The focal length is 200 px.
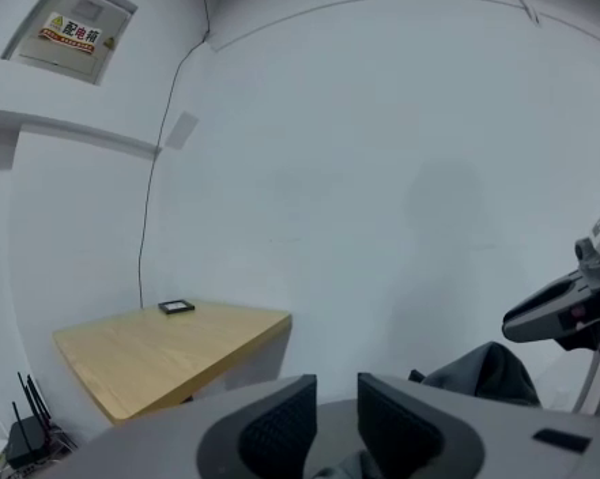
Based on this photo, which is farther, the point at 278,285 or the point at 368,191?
the point at 278,285

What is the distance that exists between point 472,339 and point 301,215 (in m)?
0.741

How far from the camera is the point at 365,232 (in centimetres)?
65.1

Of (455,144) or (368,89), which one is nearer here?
(455,144)

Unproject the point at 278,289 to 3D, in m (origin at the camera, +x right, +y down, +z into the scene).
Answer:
(-0.087, 0.189, 0.778)

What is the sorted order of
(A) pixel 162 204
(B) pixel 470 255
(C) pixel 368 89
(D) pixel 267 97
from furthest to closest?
(A) pixel 162 204 > (D) pixel 267 97 > (C) pixel 368 89 > (B) pixel 470 255

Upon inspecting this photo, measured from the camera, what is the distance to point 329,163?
0.707m

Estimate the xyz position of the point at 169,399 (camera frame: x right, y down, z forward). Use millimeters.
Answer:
(-236, 257, 263)

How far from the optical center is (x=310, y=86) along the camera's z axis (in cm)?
74.4

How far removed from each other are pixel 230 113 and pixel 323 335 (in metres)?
1.048

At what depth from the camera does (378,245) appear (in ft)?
2.069

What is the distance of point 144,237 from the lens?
0.955m

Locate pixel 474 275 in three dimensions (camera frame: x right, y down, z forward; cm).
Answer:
(53.9, 9.6, 49.5)

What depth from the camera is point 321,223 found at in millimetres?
714

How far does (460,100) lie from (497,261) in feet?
1.848

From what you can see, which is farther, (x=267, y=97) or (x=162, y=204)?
(x=162, y=204)

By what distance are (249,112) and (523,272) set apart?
1.212m

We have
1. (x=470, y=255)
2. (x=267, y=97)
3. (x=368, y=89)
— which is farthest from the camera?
(x=267, y=97)

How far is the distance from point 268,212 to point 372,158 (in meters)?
0.421

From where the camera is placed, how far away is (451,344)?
0.507m

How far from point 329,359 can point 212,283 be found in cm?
61.6

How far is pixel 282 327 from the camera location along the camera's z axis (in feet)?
2.188

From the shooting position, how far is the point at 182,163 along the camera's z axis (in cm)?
102.7
